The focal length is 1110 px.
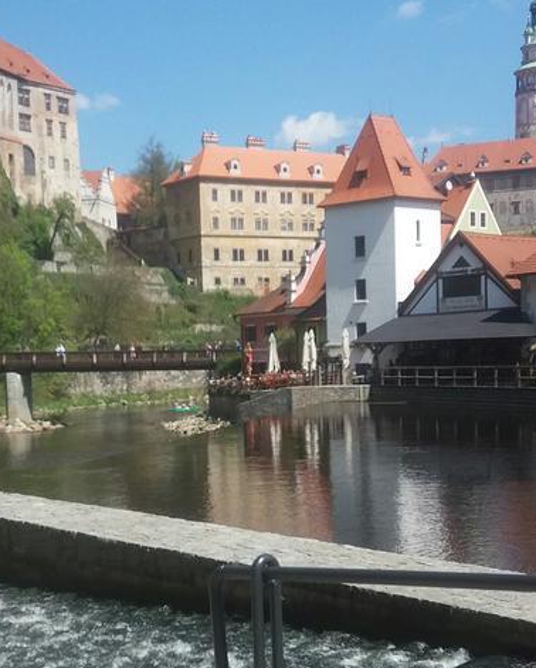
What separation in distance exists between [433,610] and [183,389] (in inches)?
2509

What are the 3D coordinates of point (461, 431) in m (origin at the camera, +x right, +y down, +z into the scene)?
(5.70, 2.89, 32.93)

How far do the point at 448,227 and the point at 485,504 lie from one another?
39.4 m

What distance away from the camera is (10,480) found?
1062 inches

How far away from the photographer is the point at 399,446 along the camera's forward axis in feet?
98.3

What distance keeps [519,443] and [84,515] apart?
636 inches

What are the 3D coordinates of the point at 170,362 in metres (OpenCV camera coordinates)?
(-4.69, 1.37, 53.25)

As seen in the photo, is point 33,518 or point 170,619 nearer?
point 170,619

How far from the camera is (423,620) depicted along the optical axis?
10.1m

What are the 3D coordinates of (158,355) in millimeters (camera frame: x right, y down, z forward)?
(-5494, 1067, 55122)

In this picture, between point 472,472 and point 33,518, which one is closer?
point 33,518

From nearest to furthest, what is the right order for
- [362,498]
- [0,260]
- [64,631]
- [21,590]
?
[64,631] < [21,590] < [362,498] < [0,260]

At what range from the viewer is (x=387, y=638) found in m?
10.3

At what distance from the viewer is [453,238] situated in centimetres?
4816

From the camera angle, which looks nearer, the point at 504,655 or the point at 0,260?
the point at 504,655

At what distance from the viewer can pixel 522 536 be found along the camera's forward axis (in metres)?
16.1

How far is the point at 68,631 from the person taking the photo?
11783mm

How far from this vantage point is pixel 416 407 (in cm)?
4080

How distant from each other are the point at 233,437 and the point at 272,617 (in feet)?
106

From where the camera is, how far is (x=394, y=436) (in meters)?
32.7

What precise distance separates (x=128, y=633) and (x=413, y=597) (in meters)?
3.19

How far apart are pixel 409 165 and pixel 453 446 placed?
28.7 meters

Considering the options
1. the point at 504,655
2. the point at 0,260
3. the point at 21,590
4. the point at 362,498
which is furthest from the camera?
the point at 0,260
